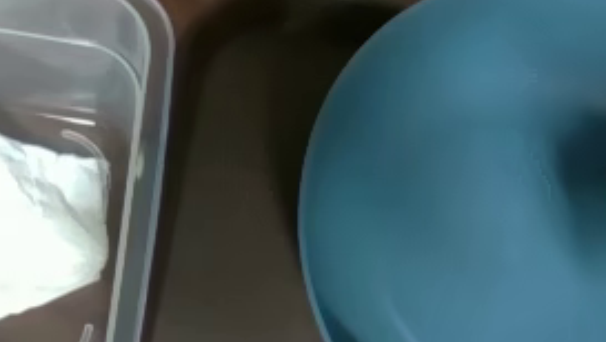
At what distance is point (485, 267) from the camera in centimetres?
31.0

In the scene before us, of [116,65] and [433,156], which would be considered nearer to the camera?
[116,65]

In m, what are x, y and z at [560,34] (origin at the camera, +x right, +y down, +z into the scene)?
(0.104, -0.055, 0.317)

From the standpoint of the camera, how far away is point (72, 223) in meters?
0.265

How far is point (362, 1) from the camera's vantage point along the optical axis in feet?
1.099

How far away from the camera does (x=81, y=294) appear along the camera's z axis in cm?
27.0

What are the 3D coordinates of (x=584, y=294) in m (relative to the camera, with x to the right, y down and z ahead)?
(0.118, 0.053, 0.317)

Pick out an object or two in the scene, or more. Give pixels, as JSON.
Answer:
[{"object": "clear tub", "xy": [149, 134]}]

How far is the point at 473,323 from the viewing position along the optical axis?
0.303m

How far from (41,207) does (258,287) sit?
91mm

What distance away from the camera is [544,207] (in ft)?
1.061

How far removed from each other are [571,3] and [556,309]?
4.90 inches

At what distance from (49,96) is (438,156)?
164mm

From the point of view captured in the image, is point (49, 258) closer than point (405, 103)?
Yes

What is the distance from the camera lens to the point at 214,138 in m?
0.302

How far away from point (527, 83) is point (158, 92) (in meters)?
0.182

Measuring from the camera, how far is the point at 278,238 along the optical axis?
0.969ft

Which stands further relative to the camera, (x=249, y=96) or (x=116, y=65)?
(x=249, y=96)
